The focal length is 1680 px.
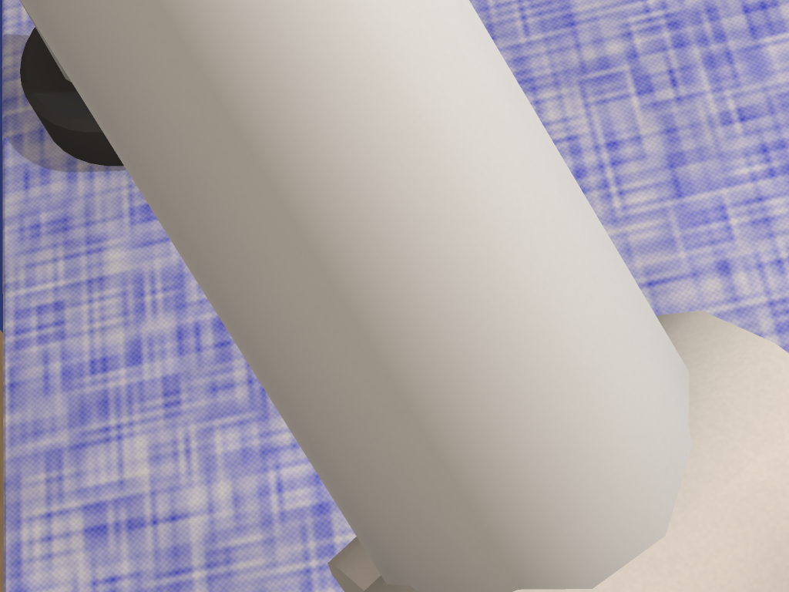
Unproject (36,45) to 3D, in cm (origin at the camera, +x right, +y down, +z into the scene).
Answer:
(-17.2, -12.0, 80.7)

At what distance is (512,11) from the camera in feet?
2.640

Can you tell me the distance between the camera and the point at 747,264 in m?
0.708

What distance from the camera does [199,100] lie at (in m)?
0.218

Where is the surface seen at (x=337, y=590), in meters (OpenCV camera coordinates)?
(-0.023, 0.117, 0.669)

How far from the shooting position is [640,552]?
0.225 metres

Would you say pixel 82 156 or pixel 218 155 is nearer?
pixel 218 155

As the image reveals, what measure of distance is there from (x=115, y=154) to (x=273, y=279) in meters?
0.582

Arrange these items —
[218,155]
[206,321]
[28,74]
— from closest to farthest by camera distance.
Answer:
[218,155] → [206,321] → [28,74]

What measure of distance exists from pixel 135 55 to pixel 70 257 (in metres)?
0.574

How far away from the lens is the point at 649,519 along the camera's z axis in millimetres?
225

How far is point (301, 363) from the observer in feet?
0.748

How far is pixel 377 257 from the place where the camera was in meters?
0.218

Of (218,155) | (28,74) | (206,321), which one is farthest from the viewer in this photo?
(28,74)

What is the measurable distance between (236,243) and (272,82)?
23 millimetres

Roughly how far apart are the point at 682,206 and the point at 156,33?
53.6 cm

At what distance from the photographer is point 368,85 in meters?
0.217

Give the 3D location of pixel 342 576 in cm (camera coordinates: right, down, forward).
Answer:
(-1.6, 8.8, 52.7)

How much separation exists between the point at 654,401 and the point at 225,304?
0.200 ft

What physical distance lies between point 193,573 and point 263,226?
48.5 cm

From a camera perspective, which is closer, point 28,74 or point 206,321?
point 206,321

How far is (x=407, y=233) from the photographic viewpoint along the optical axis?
21.8 centimetres
